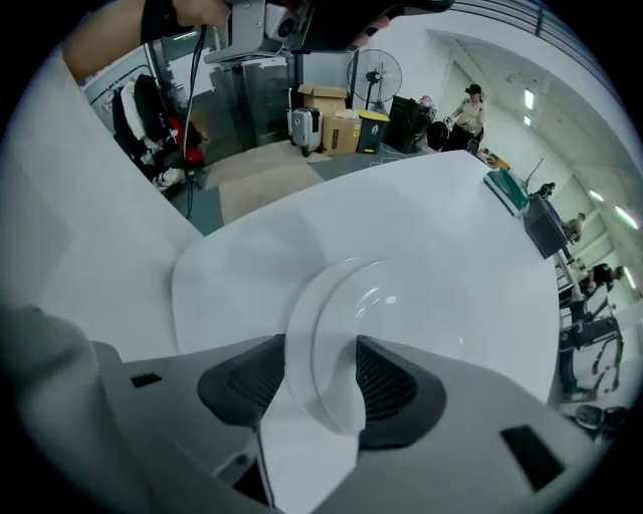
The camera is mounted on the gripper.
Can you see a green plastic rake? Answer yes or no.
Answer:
No.
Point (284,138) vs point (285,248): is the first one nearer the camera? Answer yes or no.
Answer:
No.
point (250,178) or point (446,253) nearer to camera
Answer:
Point (446,253).
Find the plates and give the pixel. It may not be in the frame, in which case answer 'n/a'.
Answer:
(347,302)
